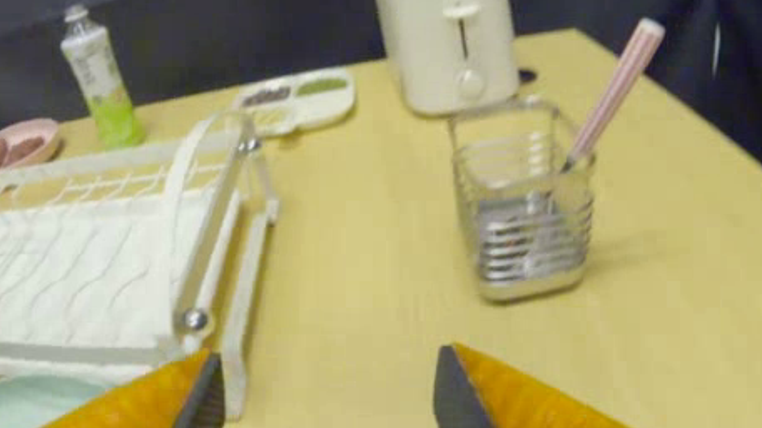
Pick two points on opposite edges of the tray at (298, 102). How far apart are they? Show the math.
Real size ~ 13.0 cm
Edges: (253, 113), (353, 92)
Size in pixels = sqrt((353 - 253)**2 + (113 - 92)**2) = 102 px
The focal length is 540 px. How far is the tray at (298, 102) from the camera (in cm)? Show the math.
Distance from the camera = focal length * real size / size in pixels = 540 * 13.0 / 102 = 68.8 cm
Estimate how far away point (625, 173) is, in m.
0.403
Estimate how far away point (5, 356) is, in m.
0.248
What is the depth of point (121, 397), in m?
0.110
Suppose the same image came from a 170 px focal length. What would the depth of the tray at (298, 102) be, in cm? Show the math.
Distance from the camera = focal length * real size / size in pixels = 170 * 13.0 / 102 = 21.7 cm
